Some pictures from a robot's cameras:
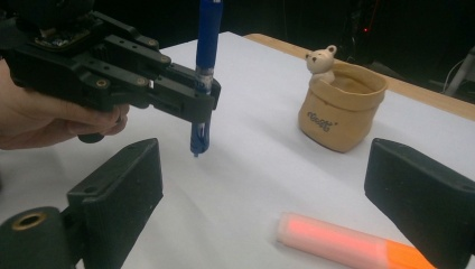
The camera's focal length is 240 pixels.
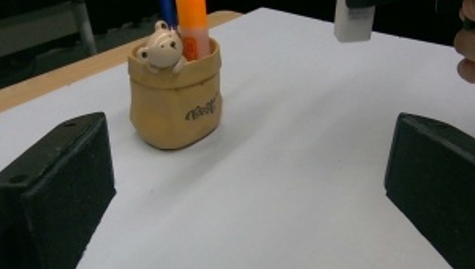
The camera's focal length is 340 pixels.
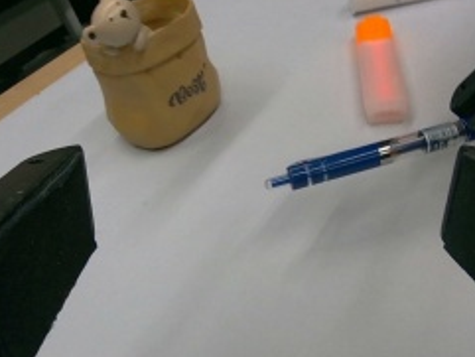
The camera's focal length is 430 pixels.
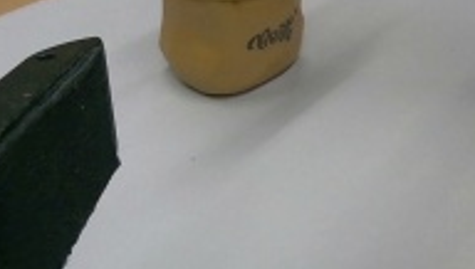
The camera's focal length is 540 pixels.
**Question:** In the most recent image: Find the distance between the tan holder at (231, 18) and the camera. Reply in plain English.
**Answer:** Somewhere near 10.8 inches.

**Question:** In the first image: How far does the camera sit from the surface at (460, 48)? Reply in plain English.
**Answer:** 51.9 inches, roughly.

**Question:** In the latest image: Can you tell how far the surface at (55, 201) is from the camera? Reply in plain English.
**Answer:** I'd estimate 3.2 inches.

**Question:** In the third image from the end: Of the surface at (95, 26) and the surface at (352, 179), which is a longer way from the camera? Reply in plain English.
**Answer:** The surface at (95, 26) is the more distant one.

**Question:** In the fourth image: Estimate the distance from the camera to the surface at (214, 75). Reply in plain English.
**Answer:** It's 11.5 inches away.

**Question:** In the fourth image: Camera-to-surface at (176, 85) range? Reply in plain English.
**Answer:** It's about 12.5 inches away.

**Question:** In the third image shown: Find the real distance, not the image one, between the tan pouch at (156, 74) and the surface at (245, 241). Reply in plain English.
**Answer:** ~4.7 inches

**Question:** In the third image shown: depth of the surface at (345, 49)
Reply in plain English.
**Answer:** The depth is 13.4 inches.

